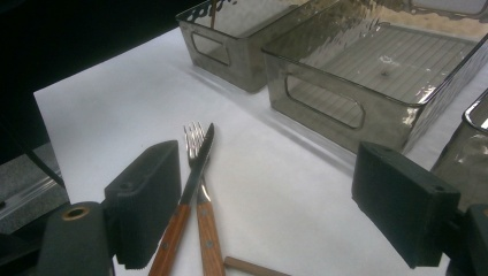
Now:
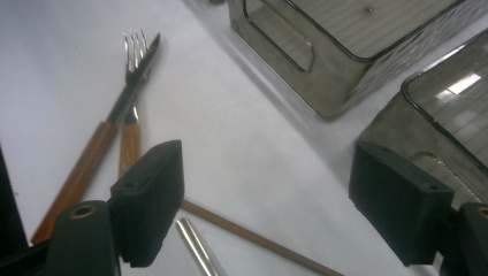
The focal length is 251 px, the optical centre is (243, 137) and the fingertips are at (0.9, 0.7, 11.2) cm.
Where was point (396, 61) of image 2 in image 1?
[436, 106]
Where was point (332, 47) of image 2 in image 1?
[383, 101]
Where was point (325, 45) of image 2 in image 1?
[375, 101]
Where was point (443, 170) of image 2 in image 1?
out of view
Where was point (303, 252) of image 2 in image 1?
out of view
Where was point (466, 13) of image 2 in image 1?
[478, 59]
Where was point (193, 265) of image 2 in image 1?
out of view
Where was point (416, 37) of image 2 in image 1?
[449, 82]
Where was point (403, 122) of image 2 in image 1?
[471, 149]
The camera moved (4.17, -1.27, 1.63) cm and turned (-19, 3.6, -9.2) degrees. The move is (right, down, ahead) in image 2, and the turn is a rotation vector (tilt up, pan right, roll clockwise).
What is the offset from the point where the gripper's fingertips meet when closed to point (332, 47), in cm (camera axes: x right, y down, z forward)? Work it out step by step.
In image 1: (383, 101)
Lens distortion: small
Without the rotation = (383, 101) rotated by (19, -3.6, 9.2) degrees = (386, 36)
Parallax in x = 386 − 332 = 54 px
Pixels from centre = 386 − 243 = 143 px
Depth = (focal length × move right − pixels from centre × move ahead) ÷ parallax = (251 × 4.17 − 143 × 1.63) ÷ 54 = (1046.67 − 233.09) ÷ 54 = 813.58 ÷ 54 = 15.1 cm
Right of the camera = (x − centre x) × depth ÷ focal length = (332 − 243) × 15.1 ÷ 251 = 5.4 cm
Down from the camera = (y − centre y) × depth ÷ focal length = (47 − 137) × 15.1 ÷ 251 = -5.4 cm
From the fingertips = (right, down, depth) − fingertips = (5.4, -5.4, 15.1) − (0.9, 0.7, 11.2) = (4.5, -6.1, 3.9) cm
Between the fingers? no
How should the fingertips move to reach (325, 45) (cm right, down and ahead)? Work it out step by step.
In image 1: (375, 101)
Lens distortion: small
Without the rotation = (375, 101) rotated by (19, -3.6, 9.2) degrees = (378, 34)
Parallax in x = 378 − 325 = 53 px
Pixels from centre = 378 − 243 = 135 px
Depth = (focal length × move right − pixels from centre × move ahead) ÷ parallax = (251 × 4.17 − 135 × 1.63) ÷ 53 = (1046.67 − 220.05) ÷ 53 = 826.62 ÷ 53 = 15.6 cm
Right of the camera = (x − centre x) × depth ÷ focal length = (325 − 243) × 15.6 ÷ 251 = 5.1 cm
Down from the camera = (y − centre y) × depth ÷ focal length = (45 − 137) × 15.6 ÷ 251 = -5.7 cm
From the fingertips = (right, down, depth) − fingertips = (5.1, -5.7, 15.6) − (0.9, 0.7, 11.2) = (4.2, -6.4, 4.4) cm
Between the fingers? no
